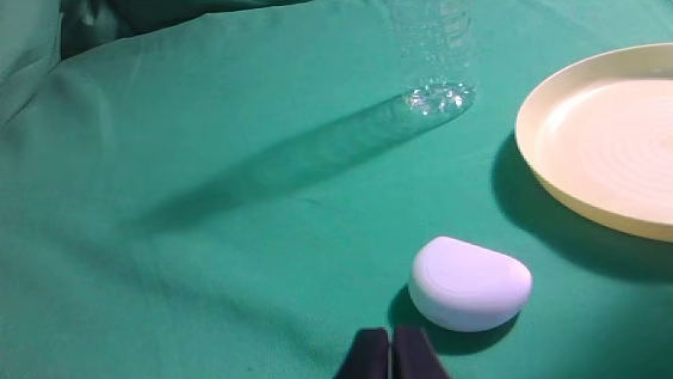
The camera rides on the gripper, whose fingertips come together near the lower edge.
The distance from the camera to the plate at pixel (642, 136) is 356 mm.
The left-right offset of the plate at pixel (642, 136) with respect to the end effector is 153 mm to the right.
